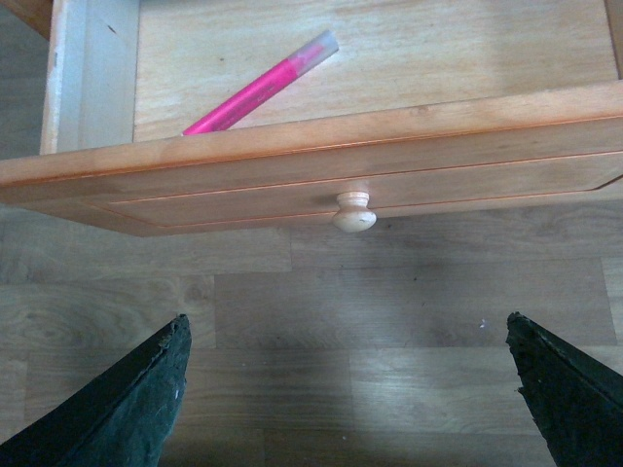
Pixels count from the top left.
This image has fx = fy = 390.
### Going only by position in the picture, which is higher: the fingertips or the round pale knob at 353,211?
the round pale knob at 353,211

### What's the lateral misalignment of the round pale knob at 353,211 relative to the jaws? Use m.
0.014 metres to the right

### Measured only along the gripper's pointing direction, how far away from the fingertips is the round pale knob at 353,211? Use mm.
114 millimetres

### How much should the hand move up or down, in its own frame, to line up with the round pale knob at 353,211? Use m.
0.023 metres down

